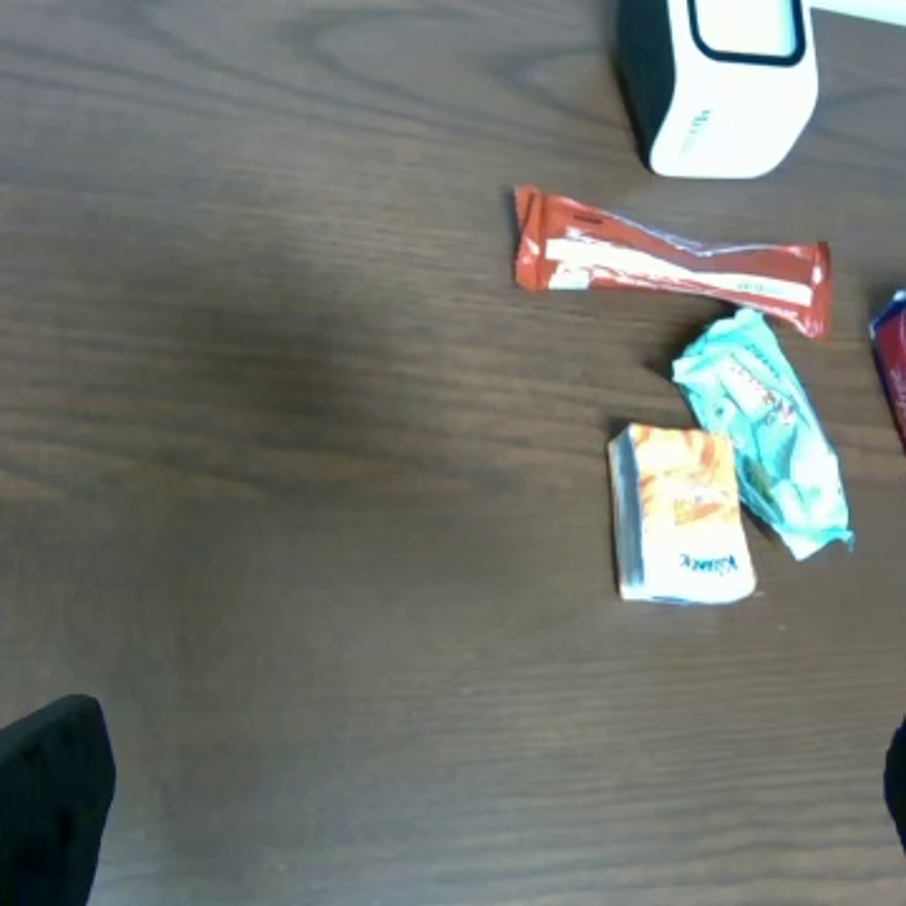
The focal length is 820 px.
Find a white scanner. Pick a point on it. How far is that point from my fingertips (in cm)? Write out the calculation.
Where the fingertips would meet: at (492, 744), depth ≈ 9.5 cm
White scanner: at (713, 54), depth ≈ 40.3 cm
Forward = object depth − fingertip depth = 40.3 − 9.5 = 30.8 cm
Right of the fingertips ≈ 10.7 cm
Down from the fingertips ≈ -23.3 cm
Distance = √(forward² + right² + down²) = √(30.8² + 10.7² + (-23.3)²) = 40.1 cm
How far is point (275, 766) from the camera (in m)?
0.290
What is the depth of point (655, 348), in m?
0.408
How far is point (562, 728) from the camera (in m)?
0.325
